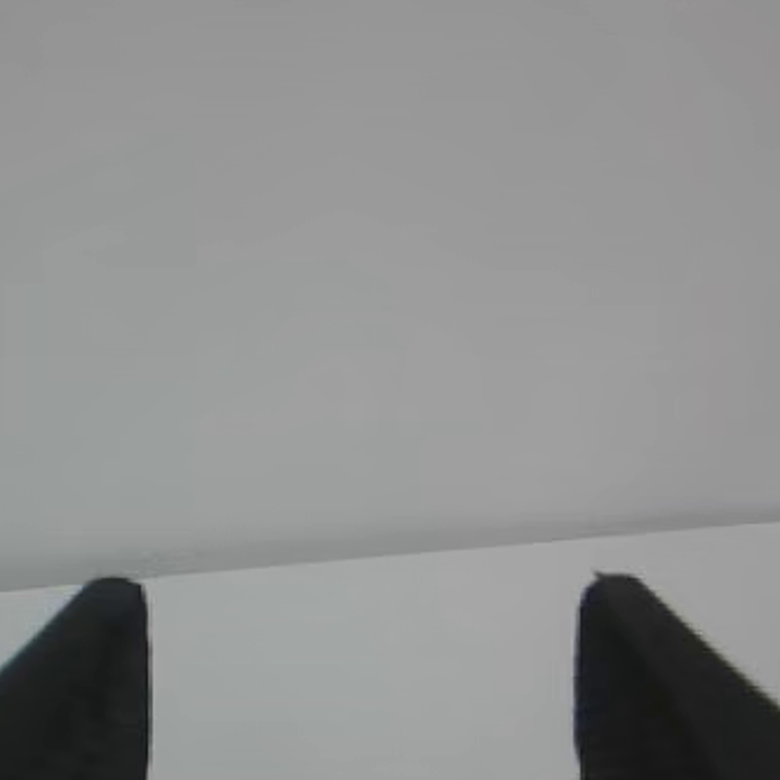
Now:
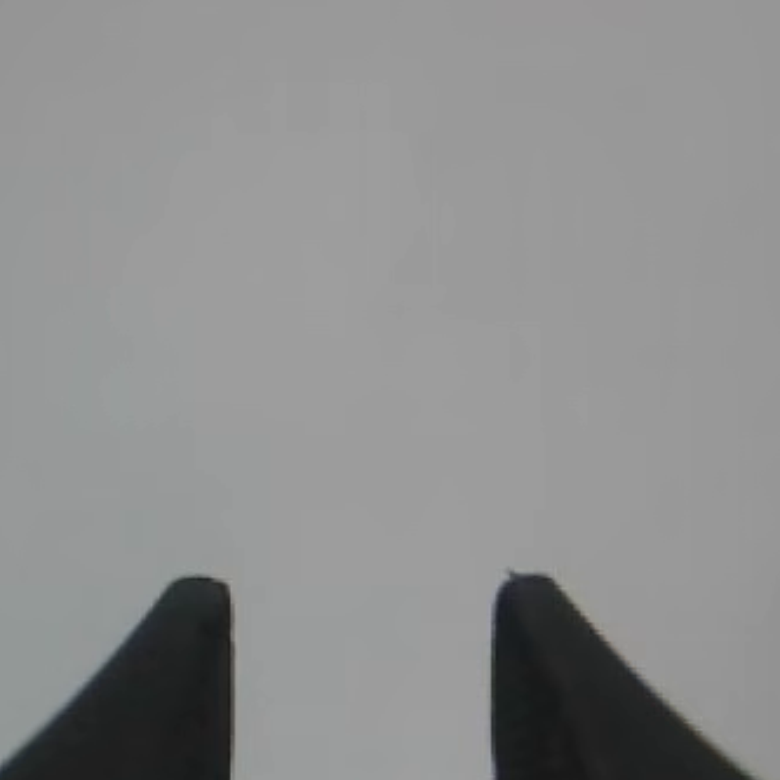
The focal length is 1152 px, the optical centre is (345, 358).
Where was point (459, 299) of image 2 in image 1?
out of view
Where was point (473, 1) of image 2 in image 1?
out of view
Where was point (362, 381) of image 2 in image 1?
out of view
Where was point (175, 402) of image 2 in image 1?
out of view
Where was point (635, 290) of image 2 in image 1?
out of view
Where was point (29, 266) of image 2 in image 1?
out of view
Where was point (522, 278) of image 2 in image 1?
out of view
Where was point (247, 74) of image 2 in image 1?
out of view
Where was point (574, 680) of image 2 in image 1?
on the gripper
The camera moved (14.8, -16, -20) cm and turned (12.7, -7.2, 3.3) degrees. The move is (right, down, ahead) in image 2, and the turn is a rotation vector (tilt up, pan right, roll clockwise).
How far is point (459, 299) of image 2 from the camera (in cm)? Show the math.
Same point in image 1: out of view, so can't triangulate
Depth by eye ≈ 62.8 cm
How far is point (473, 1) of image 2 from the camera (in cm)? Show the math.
Same point in image 1: out of view, so can't triangulate
Depth by eye ≈ 59.2 cm
